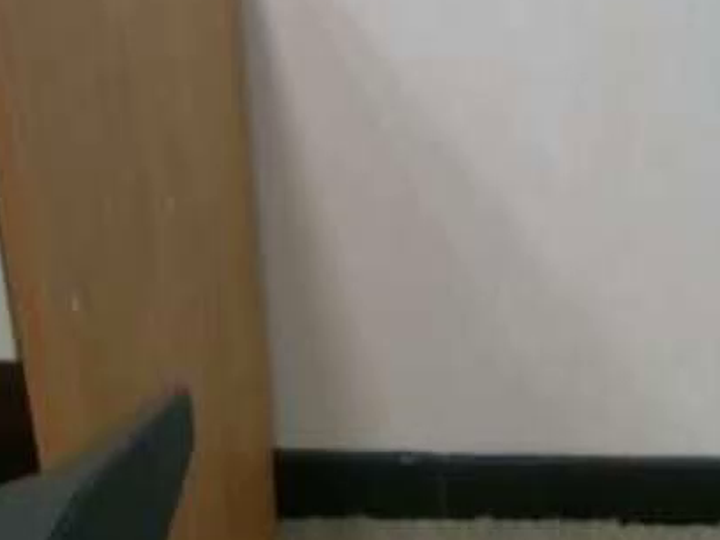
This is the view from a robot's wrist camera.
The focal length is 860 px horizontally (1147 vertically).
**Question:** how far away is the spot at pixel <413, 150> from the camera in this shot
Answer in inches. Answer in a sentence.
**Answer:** From where the picture was taken, the spot at pixel <413, 150> is about 28.7 in away.

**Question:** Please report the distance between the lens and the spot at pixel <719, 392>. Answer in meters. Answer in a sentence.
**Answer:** The spot at pixel <719, 392> has a depth from the camera of 0.738 m.

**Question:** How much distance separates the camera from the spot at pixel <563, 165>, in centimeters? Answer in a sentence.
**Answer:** The spot at pixel <563, 165> appears at a camera distance of 70.7 cm.

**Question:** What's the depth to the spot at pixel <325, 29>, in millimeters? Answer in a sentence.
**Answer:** The spot at pixel <325, 29> is at a depth of 714 mm.

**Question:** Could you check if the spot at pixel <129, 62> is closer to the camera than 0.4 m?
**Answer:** No.

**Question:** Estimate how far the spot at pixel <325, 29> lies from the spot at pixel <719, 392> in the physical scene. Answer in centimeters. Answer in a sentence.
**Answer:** The distance separating the spot at pixel <719, 392> and the spot at pixel <325, 29> is roughly 41.9 cm.

